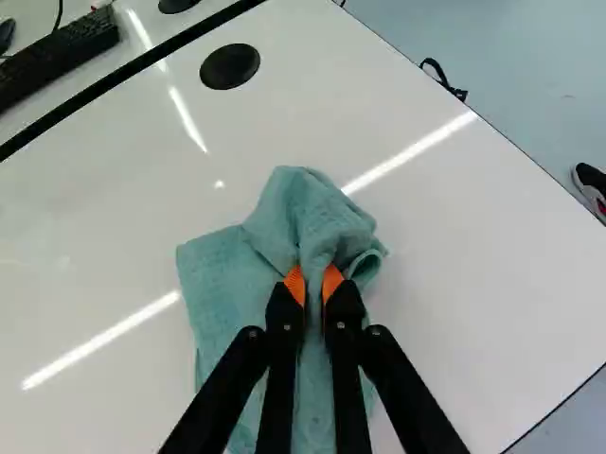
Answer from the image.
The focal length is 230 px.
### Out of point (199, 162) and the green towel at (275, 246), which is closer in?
The green towel at (275, 246) is closer.

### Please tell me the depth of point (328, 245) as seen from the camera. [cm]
Its depth is about 14.8 cm.

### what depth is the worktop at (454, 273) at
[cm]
Maybe 20.0 cm.

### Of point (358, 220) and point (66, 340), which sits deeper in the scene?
Point (66, 340) is further.

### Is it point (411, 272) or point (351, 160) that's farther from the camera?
Point (351, 160) is the more distant one.

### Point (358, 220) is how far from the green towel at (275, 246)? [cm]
Best guess: 6.6 cm.

